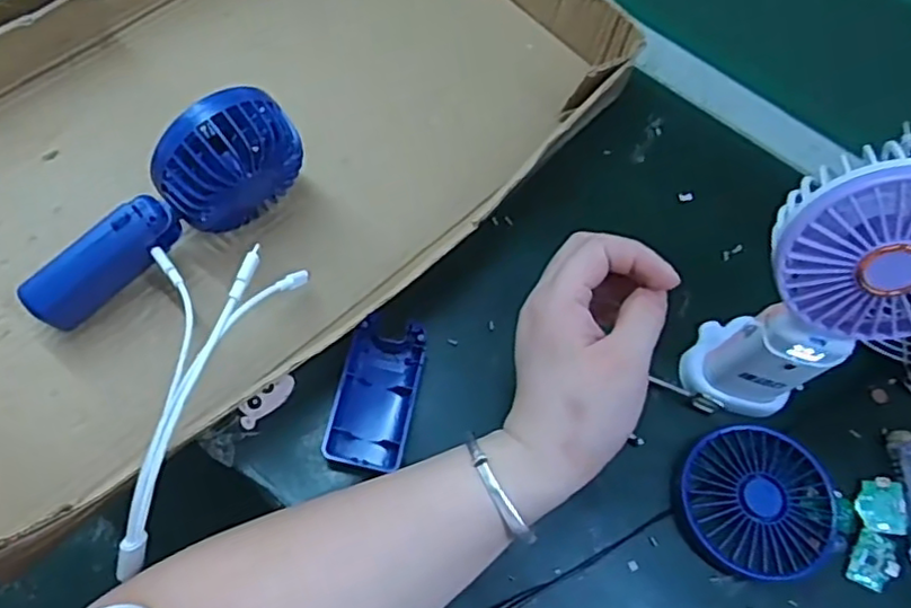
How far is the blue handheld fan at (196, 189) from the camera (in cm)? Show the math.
Edges: (36, 319), (286, 113)
Physical span ~ 19.7 cm
Span in the image = sqrt((286 - 36)**2 + (319 - 113)**2) = 324 px
Focal length ~ 700 px
Distance = focal length * physical span / span in the image = 700 * 19.7 / 324 = 42.6 cm
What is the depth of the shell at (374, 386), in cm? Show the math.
Edges: (375, 318), (342, 470)
Physical span ~ 9.4 cm
Span in the image = sqrt((375 - 342)**2 + (470 - 318)**2) = 156 px
Distance = focal length * physical span / span in the image = 700 * 9.4 / 156 = 42.2 cm
